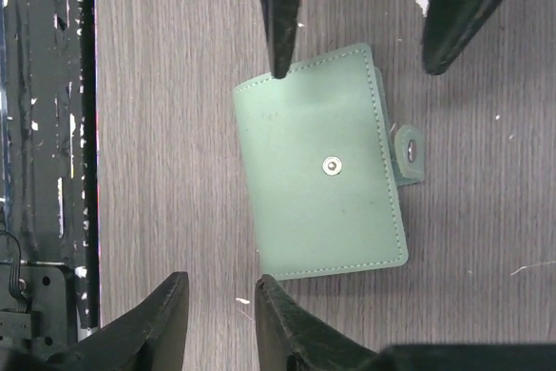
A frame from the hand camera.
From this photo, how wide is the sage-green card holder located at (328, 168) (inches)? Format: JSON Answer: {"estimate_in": 3.6}
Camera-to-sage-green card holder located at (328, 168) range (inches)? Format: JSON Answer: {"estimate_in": 7.7}
